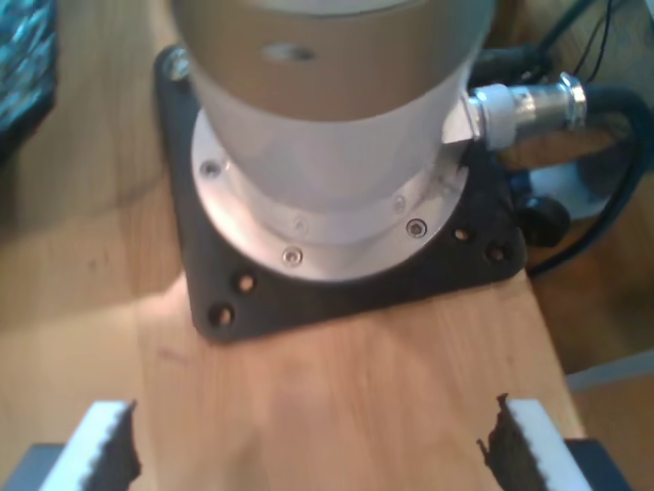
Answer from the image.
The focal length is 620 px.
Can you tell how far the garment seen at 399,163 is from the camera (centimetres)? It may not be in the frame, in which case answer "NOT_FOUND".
NOT_FOUND

Point to the metal connector, then give the depth in centimetres. It may not be in the frame, in which case answer "NOT_FOUND".
531,102, 24.8 cm

Estimate, in the real 3D scene, the distance from the surface at 103,373 to the black mounting plate seen at 236,308. Measure in centimetres. It may not be in the frame, in which case answer "NOT_FOUND".
6.1 cm

From the camera, how far is the wooden tabletop seen at 347,380 (centimetres)? It may not be in the frame, in which case answer "NOT_FOUND".
25.9 cm

